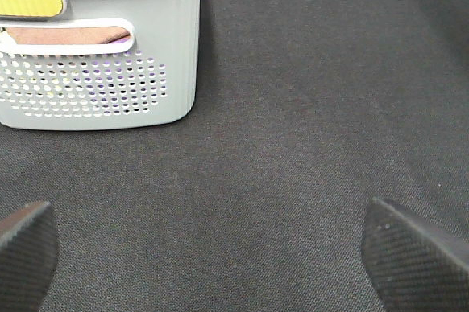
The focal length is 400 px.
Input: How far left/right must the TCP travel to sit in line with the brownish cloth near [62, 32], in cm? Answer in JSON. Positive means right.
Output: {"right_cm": -12.3}
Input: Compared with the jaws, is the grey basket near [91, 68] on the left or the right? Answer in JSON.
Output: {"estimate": "left"}
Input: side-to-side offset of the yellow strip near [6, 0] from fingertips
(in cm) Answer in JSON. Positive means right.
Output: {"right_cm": -14.4}
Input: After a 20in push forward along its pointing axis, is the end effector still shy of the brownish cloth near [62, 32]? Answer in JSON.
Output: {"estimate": false}
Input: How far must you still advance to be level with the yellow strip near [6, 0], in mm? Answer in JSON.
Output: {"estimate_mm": 203}
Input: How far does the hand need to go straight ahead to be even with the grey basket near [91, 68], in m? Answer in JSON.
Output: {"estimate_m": 0.251}
